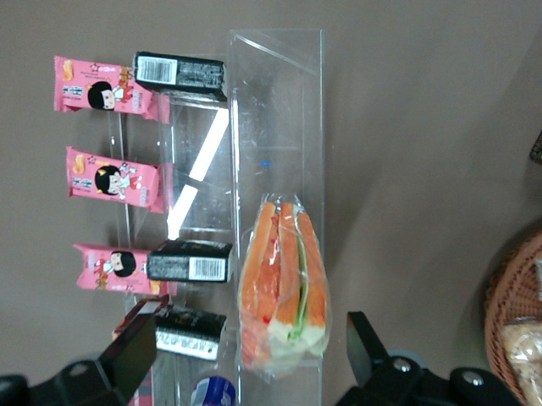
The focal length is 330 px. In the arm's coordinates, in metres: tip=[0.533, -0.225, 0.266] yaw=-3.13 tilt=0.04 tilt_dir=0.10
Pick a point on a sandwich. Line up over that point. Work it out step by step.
Sandwich: pixel (284, 283)
Where the gripper would land: (260, 286)
Offset right in the picture ≈ 0.014 m
Offset up in the picture ≈ 0.002 m
Picture right, in the arm's axes = (cos(yaw), sin(yaw)) = (cos(-3.13), sin(-3.13)) = (-1.000, -0.012)
Picture up, in the arm's axes = (-sin(yaw), cos(yaw)) = (0.012, -1.000)
Move = offset right × picture right + offset up × picture up = 0.014 × (-1.000, -0.012) + 0.002 × (0.012, -1.000) = (-0.014, -0.002) m
New position = tip + move = (0.533, -0.225) + (-0.014, -0.002) = (0.519, -0.227) m
Length of the move = √((-0.014)² + (-0.002)²) = 0.014 m
Lined up already (within 0.02 m)? 0.014 < 0.02, so yes
